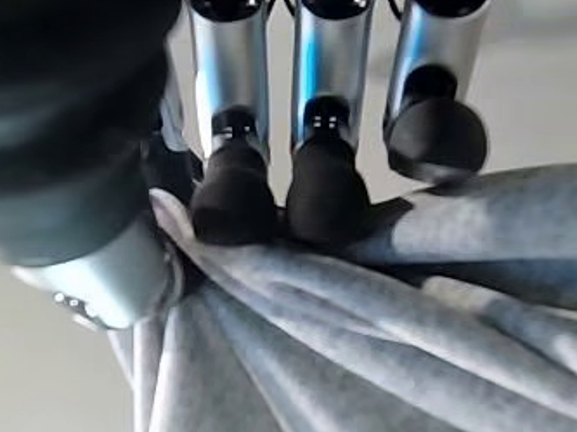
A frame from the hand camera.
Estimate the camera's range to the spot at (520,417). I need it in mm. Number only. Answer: 89
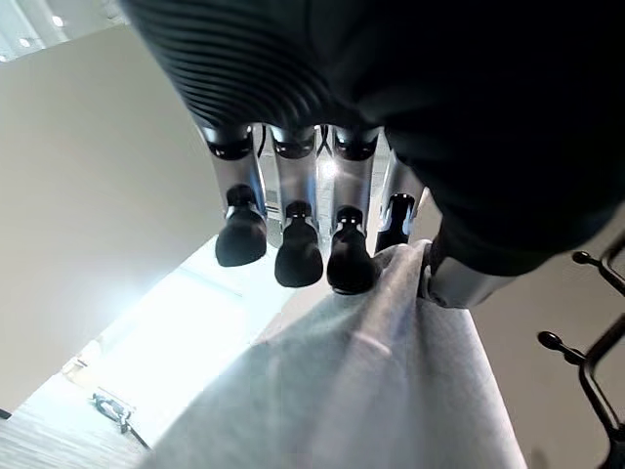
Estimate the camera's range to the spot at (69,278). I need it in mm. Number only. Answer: 1005
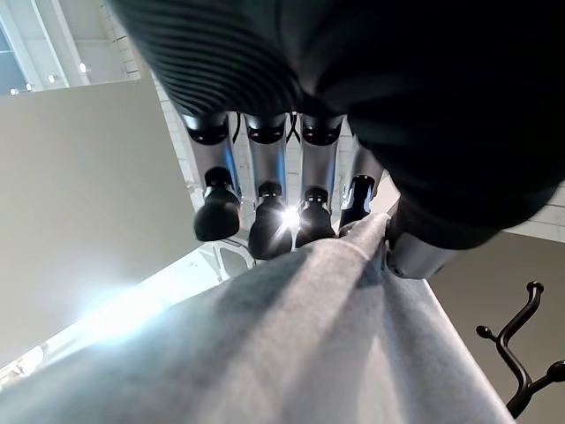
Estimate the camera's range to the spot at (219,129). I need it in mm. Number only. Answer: 120
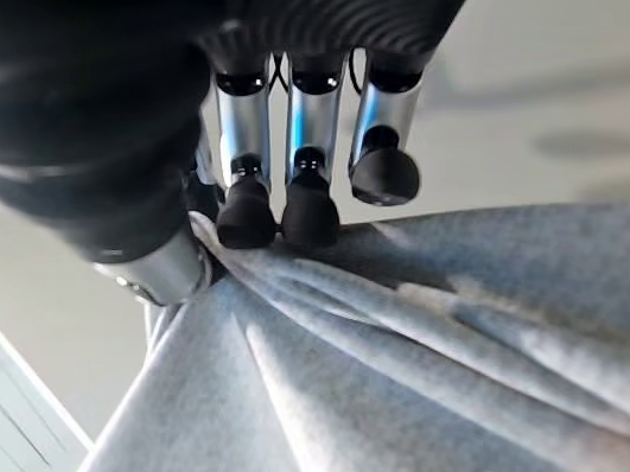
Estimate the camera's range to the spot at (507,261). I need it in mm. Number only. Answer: 113
